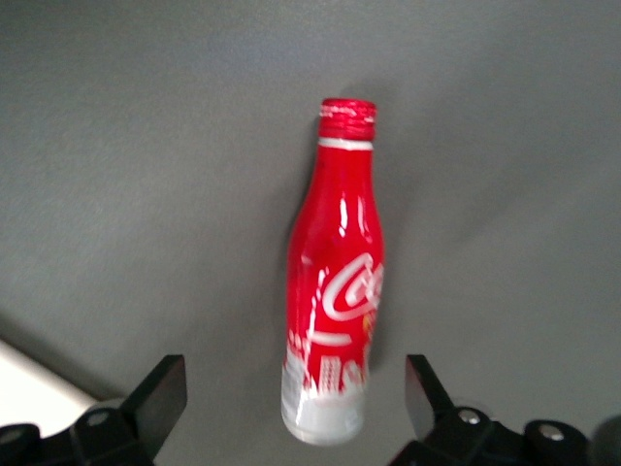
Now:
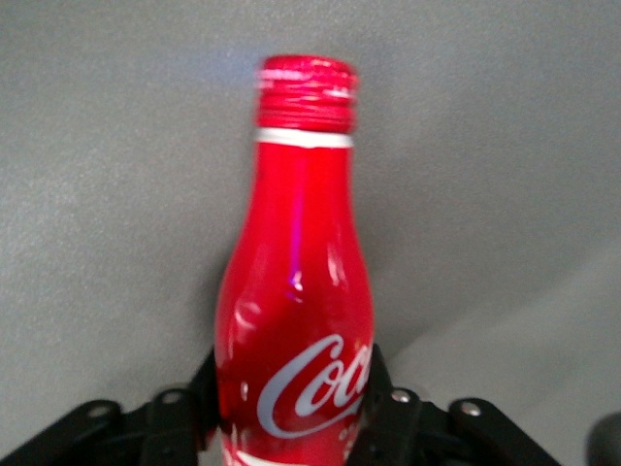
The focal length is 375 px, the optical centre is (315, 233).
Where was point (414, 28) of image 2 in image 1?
[404, 73]
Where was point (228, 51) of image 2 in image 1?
[288, 91]
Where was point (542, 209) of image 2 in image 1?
[493, 188]
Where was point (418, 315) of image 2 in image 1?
[410, 261]
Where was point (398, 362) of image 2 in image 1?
[397, 295]
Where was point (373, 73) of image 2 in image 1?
[378, 102]
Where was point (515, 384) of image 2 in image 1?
[480, 313]
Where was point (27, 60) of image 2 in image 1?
[169, 100]
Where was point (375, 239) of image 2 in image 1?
[381, 209]
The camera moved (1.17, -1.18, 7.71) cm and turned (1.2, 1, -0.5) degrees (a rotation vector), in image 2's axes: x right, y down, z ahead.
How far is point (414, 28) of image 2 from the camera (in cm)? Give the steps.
Same point in image 1: (404, 73)
Lens distortion: small
Corrected for the turn = (404, 73) rotated by (-1.2, -1, 0.5) degrees = (398, 84)
Disparity in y = 84 - 28 = 56 px
Pixels from centre = 84 - 233 = -149 px
Depth = (focal length * move down - pixels from centre * move ahead) / disparity = (375 * (-1.18) - (-149) * 7.71) / 56 = (-442.5 - (-1148.79)) / 56 = 706.29 / 56 = 12.6 cm
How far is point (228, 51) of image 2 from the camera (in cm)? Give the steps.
Same point in image 1: (288, 91)
Lens distortion: small
Corrected for the turn = (288, 91) rotated by (-1.2, -1, 0.5) degrees = (283, 99)
Disparity in x = 283 - 228 = 55 px
Pixels from centre = 283 - 315 = -32 px
Depth = (focal length * move right - pixels from centre * move ahead) / disparity = (375 * 1.17 - (-32) * 7.71) / 55 = (438.75 - (-246.72)) / 55 = 685.47 / 55 = 12.5 cm
